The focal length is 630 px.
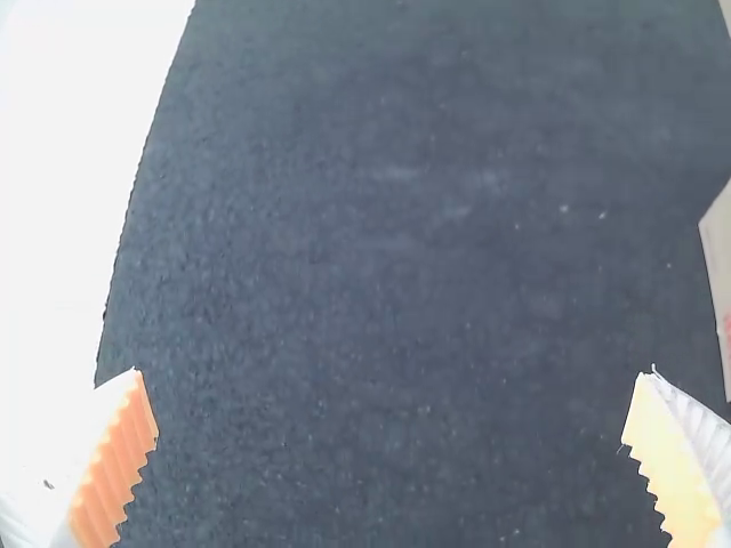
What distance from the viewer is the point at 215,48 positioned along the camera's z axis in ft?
1.48

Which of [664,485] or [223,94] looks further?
[223,94]

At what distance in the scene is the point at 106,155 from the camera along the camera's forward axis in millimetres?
425

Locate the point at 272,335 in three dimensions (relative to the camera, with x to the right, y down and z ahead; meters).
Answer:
(-0.069, 0.028, 0.354)

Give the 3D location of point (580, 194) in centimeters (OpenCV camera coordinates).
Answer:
(12.2, -5.9, 39.5)

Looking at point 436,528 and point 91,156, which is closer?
point 436,528

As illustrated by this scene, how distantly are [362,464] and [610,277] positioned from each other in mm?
186

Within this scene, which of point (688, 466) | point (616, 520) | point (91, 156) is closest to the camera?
point (688, 466)

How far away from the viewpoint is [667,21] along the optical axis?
47.7 centimetres

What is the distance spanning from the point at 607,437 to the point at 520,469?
0.179 ft

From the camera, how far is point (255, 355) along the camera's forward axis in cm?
34.9

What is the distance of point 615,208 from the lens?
0.39 m

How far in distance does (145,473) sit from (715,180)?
42.9 cm

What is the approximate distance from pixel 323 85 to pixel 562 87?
0.576 ft

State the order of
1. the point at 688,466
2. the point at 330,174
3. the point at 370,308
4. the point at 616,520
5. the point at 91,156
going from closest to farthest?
the point at 688,466 → the point at 616,520 → the point at 370,308 → the point at 330,174 → the point at 91,156

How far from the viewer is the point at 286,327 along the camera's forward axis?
35.6 centimetres

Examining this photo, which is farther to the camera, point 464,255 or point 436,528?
point 464,255

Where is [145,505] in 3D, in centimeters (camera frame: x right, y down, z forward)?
(-14.1, 12.5, 31.2)

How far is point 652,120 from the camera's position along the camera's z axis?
1.392ft

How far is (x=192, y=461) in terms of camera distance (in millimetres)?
323

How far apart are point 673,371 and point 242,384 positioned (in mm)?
254

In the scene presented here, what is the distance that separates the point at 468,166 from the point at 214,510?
265 millimetres

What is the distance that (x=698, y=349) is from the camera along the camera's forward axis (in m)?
0.35
